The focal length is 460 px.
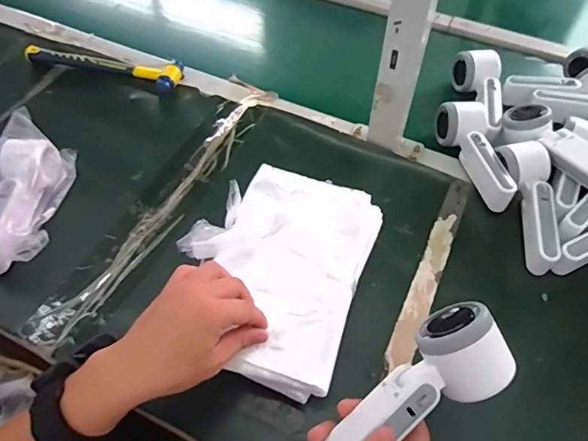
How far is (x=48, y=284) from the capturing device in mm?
508

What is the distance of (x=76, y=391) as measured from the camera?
0.335 metres

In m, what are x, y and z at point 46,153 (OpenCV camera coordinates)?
(-0.296, -0.080, 0.554)

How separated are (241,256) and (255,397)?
134mm

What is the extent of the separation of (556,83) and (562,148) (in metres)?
0.164

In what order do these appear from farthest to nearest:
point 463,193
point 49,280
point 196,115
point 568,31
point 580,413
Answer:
point 568,31 → point 196,115 → point 463,193 → point 49,280 → point 580,413

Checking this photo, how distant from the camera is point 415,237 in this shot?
1.755ft

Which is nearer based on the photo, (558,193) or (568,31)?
(558,193)

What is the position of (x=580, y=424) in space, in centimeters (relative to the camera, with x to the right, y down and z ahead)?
(26.6, 18.9, 41.4)

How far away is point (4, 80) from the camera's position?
2.265 feet

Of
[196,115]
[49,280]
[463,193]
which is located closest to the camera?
[49,280]

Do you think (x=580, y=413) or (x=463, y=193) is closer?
(x=580, y=413)

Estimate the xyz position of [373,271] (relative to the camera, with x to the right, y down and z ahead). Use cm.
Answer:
(8.8, 5.7, 50.4)

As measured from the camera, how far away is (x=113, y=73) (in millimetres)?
697

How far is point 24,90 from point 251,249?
1.581 ft

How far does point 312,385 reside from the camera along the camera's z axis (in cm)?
39.7

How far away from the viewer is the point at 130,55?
2.436 feet

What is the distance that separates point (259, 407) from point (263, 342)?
7.0 centimetres

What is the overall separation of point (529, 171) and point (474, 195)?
6.8 centimetres

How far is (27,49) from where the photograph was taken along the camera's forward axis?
71.1 centimetres

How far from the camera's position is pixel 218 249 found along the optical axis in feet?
1.490

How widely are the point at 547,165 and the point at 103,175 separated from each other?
0.547m

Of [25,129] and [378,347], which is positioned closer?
[378,347]
